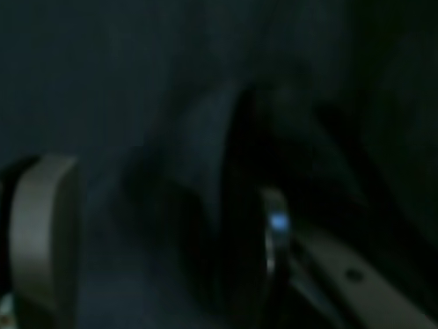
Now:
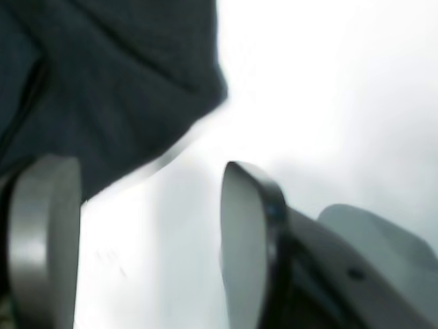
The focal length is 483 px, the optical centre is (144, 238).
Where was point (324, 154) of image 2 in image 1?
out of view
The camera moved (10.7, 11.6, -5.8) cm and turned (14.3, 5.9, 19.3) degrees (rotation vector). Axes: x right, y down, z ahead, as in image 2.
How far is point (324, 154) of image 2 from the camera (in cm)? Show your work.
Match in image 1: out of view, so can't triangulate
Depth ≈ 15.7 cm
